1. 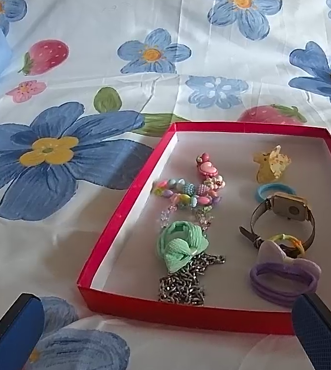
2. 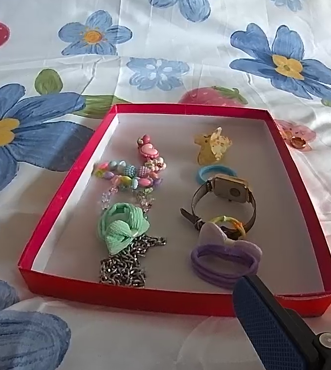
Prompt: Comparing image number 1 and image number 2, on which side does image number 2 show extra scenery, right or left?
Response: Right.

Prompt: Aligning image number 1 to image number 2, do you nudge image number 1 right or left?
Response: Left.

